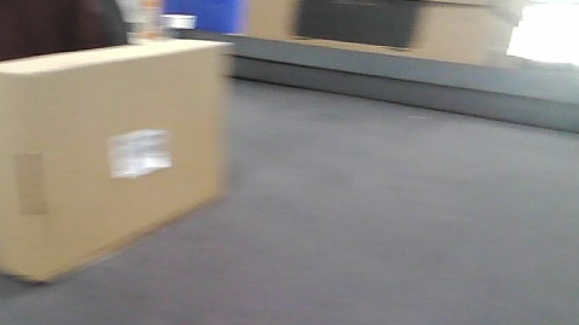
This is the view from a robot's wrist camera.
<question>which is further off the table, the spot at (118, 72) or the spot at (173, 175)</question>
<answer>the spot at (118, 72)</answer>
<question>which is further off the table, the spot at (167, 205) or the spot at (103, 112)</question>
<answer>the spot at (103, 112)</answer>
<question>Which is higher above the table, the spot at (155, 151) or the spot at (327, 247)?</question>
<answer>the spot at (155, 151)</answer>
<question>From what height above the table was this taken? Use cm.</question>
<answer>22.5 centimetres</answer>
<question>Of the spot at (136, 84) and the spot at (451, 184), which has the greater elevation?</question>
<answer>the spot at (136, 84)</answer>
